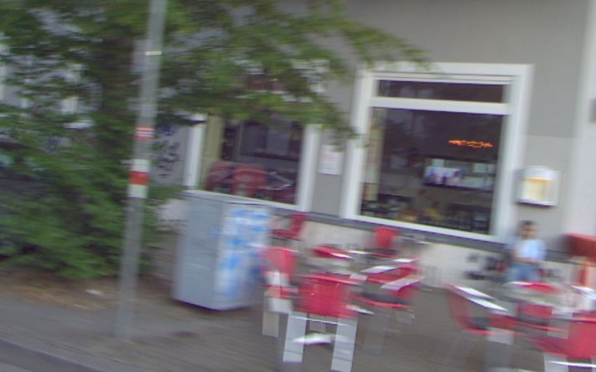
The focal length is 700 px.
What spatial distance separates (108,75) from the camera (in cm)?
744

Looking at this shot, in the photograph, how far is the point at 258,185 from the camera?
12.8 metres

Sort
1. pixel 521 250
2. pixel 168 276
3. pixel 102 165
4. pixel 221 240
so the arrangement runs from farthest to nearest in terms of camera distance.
pixel 521 250 → pixel 168 276 → pixel 102 165 → pixel 221 240

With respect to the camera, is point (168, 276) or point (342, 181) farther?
point (342, 181)

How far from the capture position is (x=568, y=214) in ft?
31.2

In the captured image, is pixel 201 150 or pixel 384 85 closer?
pixel 384 85

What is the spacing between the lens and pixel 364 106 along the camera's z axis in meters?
11.3

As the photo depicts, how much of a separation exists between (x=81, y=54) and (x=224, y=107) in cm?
146

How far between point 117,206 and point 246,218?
134 cm

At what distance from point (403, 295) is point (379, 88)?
574 cm

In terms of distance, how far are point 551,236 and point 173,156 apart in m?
7.22

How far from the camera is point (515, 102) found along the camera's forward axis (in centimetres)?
999

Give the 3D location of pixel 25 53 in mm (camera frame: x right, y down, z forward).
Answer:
(-2542, -1193, 6606)

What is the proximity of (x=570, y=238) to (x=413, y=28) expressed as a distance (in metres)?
3.98

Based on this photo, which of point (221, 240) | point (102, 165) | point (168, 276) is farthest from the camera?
point (168, 276)

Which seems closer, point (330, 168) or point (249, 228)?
point (249, 228)

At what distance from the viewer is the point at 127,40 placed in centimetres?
761

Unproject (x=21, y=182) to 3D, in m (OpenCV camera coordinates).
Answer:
(-3.23, -0.05, 8.27)

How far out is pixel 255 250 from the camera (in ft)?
23.1

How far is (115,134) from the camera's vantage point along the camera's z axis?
7321mm

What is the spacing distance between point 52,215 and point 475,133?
11191mm

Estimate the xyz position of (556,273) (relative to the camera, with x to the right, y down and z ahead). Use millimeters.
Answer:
(3521, 1141, 9397)

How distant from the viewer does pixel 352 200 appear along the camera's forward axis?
1136cm
